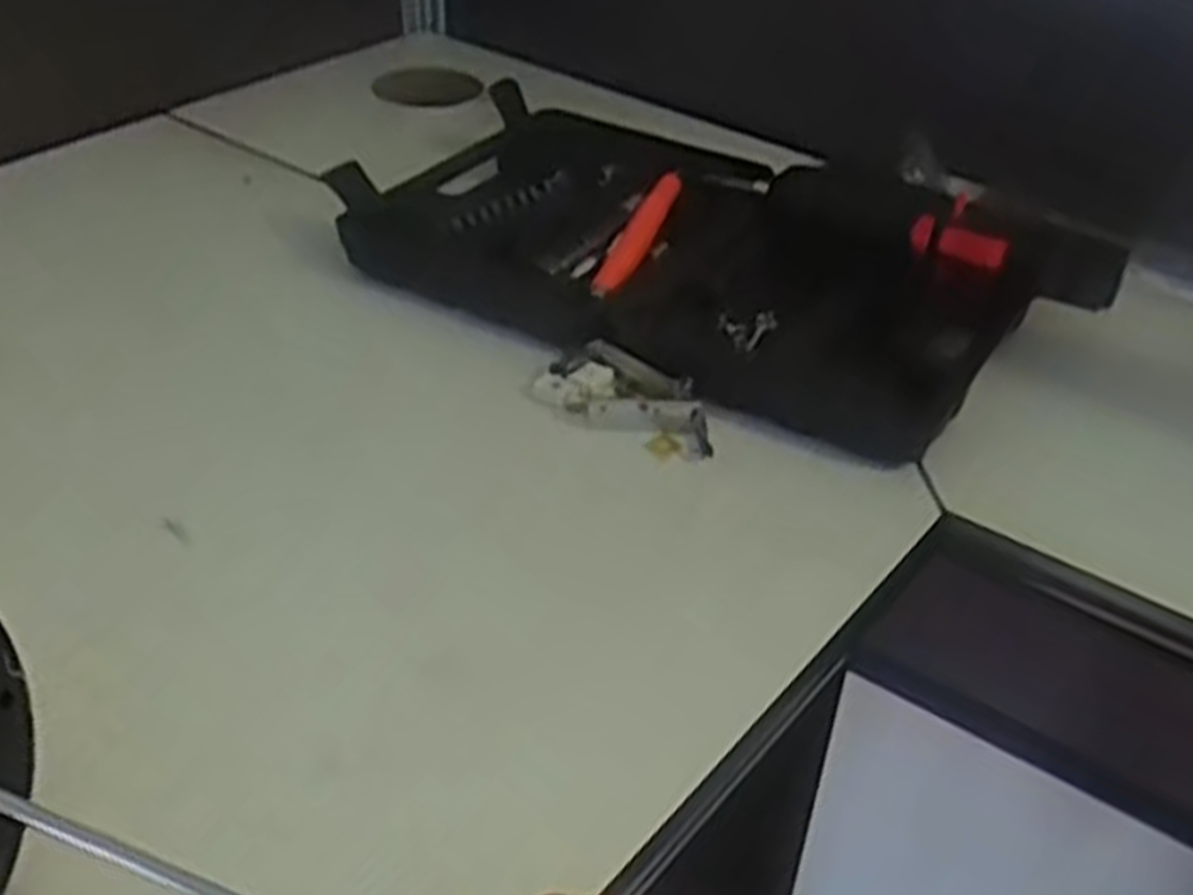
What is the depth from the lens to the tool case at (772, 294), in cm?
61.7
